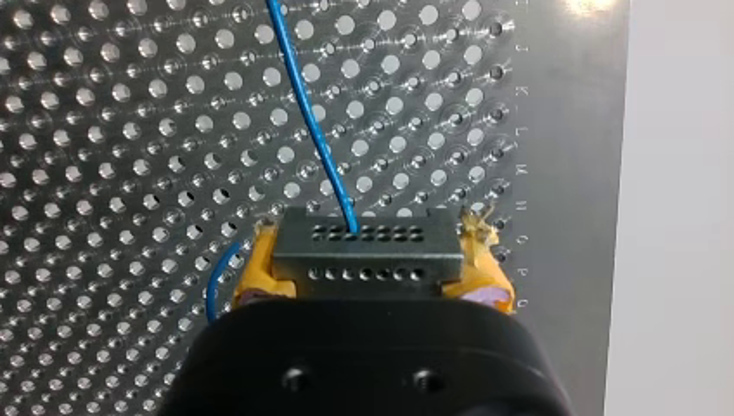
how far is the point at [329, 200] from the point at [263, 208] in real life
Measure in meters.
0.038 meters

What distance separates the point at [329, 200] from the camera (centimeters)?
That's 28.8 centimeters.

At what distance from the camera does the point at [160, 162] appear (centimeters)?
The camera is 28.6 centimeters from the point at [160, 162].

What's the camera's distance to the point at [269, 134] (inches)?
Looks like 10.9 inches.

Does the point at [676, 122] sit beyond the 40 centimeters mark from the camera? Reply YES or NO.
NO

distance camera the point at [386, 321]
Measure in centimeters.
About 8.4 centimeters.

